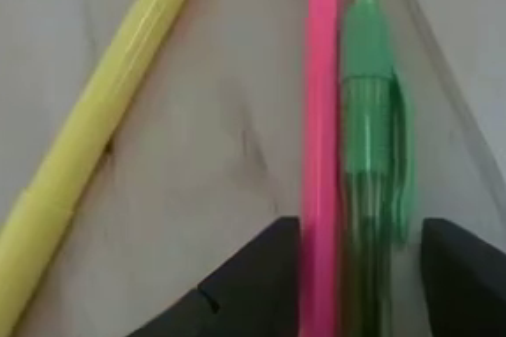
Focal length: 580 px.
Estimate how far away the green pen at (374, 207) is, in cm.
12.2
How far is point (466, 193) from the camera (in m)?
0.115
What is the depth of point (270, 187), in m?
0.122
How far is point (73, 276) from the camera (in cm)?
12.5
